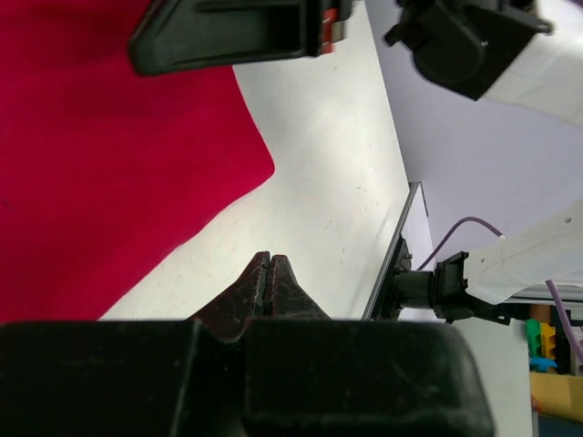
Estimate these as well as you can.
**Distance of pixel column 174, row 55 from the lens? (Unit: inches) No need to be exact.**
The camera is 6 inches from pixel column 174, row 55.

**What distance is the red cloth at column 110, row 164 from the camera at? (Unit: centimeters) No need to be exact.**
Depth: 19 centimeters.

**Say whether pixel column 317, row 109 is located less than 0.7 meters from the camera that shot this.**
Yes

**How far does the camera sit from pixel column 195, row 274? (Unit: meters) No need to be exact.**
0.25 meters or so.

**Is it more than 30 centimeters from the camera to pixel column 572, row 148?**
Yes

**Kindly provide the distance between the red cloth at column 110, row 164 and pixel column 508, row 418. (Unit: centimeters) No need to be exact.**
Roughly 266 centimeters.

